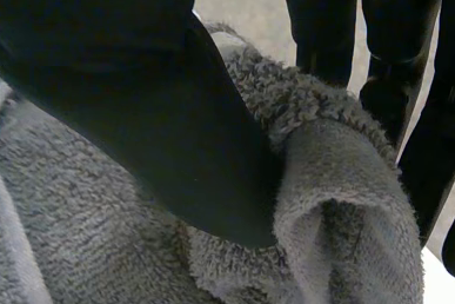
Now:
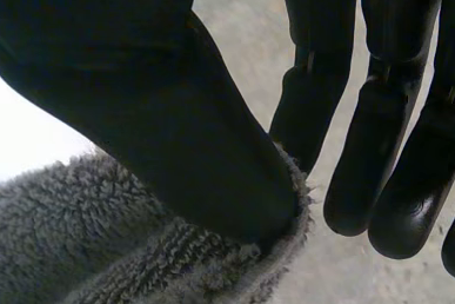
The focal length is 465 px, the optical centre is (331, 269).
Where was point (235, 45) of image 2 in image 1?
out of view
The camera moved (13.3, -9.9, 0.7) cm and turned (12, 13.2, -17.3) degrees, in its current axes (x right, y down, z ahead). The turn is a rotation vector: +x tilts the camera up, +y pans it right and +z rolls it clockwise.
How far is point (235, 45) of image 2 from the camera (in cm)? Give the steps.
Match in image 1: out of view, so can't triangulate
Estimated depth ≈ 78.1 cm
